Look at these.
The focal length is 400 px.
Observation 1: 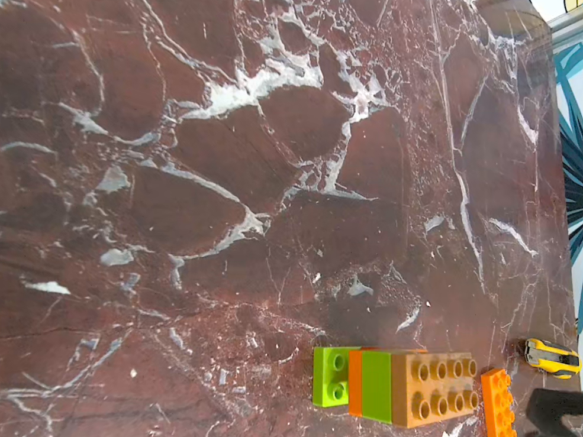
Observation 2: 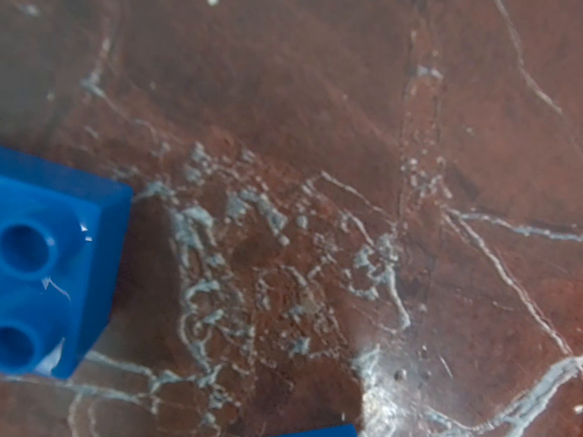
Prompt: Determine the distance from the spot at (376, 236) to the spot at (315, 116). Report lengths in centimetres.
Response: about 2.8 centimetres

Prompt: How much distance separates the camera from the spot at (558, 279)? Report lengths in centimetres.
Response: about 9.7 centimetres

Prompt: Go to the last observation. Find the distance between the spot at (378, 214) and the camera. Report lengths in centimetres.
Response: about 8.9 centimetres

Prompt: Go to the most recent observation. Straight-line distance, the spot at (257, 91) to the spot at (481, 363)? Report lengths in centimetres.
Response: about 8.3 centimetres

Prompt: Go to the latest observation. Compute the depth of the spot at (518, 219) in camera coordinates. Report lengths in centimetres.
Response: about 9.2 centimetres

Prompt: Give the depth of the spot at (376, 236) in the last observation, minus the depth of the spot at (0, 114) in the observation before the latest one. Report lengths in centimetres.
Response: -6.8 centimetres

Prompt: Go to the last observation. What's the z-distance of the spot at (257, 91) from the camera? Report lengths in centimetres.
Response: about 8.2 centimetres

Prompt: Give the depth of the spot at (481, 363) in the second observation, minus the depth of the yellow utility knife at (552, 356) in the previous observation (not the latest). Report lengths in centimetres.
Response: -33.6 centimetres

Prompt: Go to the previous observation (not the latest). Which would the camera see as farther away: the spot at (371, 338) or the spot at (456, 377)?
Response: the spot at (371, 338)

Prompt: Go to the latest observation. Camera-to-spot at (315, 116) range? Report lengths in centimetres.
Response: about 8.4 centimetres

